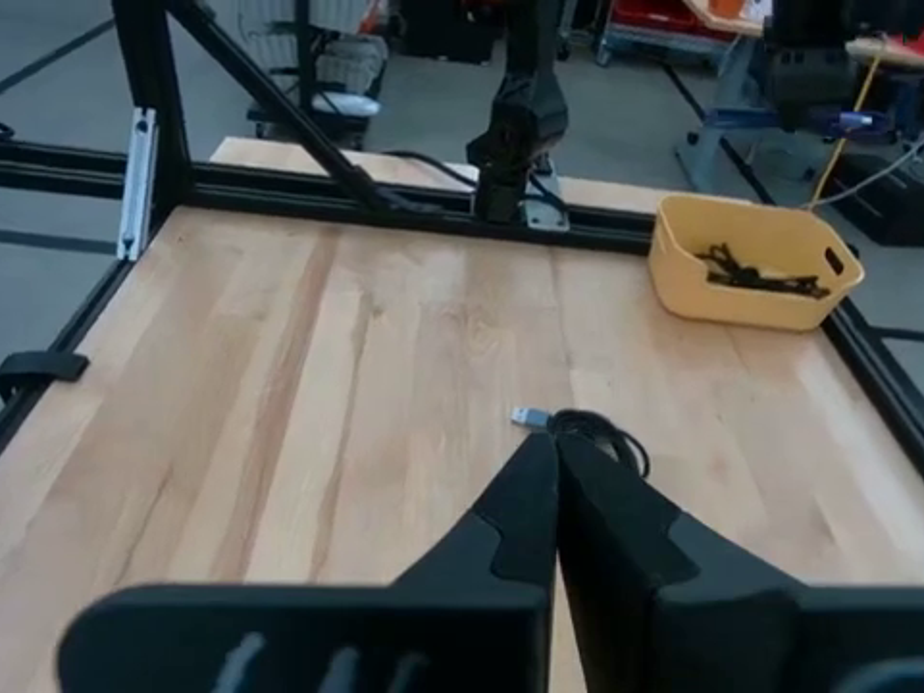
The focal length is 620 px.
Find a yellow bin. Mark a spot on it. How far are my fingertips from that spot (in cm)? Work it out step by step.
Where the fingertips would meet: pixel (549, 454), depth: about 10.9 cm
Yellow bin: pixel (780, 239), depth: about 70.7 cm
Forward = object depth - fingertip depth = 70.7 - 10.9 = 59.8 cm
Right of the fingertips: about 32.2 cm
Down from the fingertips: about -14.3 cm
Straight-line distance = sqrt(forward^2 + right^2 + down^2) = sqrt(59.8^2 + 32.2^2 + (-14.3)^2) = 69.4 cm
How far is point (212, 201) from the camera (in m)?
0.68
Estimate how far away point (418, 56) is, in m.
3.69
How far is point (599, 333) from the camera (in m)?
0.61
